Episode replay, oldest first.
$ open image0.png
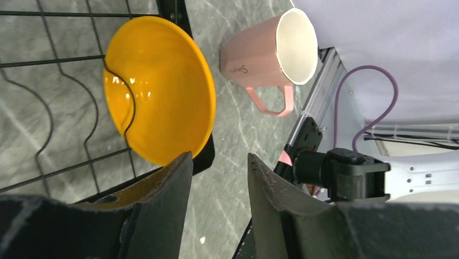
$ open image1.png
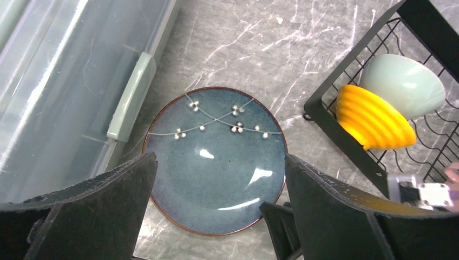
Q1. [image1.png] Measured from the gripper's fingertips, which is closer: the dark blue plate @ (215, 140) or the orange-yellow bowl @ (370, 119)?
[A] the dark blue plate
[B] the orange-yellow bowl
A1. [A]

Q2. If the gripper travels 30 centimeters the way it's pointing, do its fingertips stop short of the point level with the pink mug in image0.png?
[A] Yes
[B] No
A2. [B]

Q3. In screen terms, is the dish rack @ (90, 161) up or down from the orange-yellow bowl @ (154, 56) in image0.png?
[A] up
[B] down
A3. [B]

